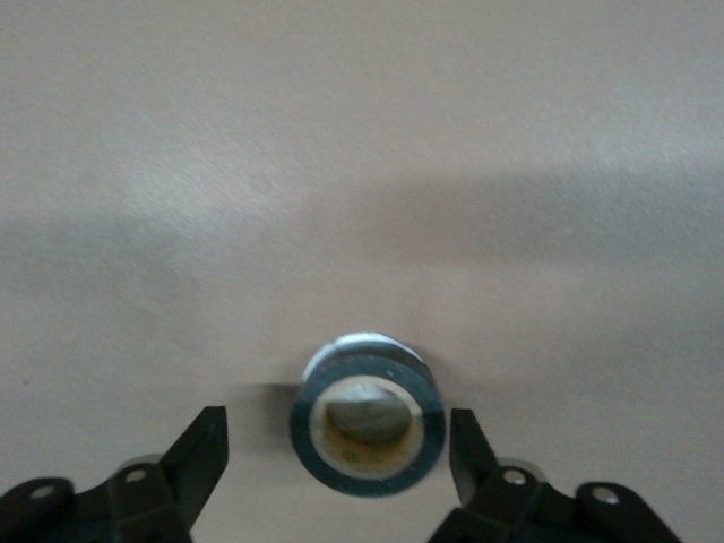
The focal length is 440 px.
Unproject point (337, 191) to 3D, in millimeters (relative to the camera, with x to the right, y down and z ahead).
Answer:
(-10, -29, 152)

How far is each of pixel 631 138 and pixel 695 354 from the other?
0.08 m

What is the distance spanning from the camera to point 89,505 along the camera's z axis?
0.342ft

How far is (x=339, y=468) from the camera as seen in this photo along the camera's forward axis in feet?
0.49

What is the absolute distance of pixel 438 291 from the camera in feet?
0.51

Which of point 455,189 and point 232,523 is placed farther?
point 232,523

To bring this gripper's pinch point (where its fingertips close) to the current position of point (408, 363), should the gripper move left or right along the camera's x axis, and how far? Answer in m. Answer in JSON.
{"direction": "right", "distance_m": 0.025}

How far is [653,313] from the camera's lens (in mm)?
150

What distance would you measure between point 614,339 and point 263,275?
0.13 m

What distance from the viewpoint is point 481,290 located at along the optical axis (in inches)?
6.05

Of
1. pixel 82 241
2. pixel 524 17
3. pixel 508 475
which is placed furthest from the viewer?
pixel 82 241

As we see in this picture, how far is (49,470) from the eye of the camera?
0.18 m

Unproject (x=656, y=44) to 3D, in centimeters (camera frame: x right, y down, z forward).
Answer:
(9.2, -7.4, 13.8)

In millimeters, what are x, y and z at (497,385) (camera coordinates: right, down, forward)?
(48, 39, 158)

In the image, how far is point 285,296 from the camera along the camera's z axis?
0.16 metres

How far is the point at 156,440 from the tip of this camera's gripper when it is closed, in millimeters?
72

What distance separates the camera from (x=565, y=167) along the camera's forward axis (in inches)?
5.73

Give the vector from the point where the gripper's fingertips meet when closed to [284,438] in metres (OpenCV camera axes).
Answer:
(-0.021, 0.000, 0.003)

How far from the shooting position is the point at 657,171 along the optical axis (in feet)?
0.47

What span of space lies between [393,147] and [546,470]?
130mm

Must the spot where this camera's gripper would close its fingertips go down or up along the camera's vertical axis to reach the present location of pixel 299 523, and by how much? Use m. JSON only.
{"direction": "down", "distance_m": 0.035}

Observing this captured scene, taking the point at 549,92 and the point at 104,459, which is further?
the point at 104,459

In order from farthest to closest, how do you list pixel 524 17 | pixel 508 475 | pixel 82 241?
pixel 82 241, pixel 524 17, pixel 508 475

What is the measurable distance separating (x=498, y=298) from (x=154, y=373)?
0.432 feet

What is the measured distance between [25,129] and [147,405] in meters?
0.11

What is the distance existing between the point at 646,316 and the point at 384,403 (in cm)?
9.7

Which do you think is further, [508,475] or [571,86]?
[571,86]
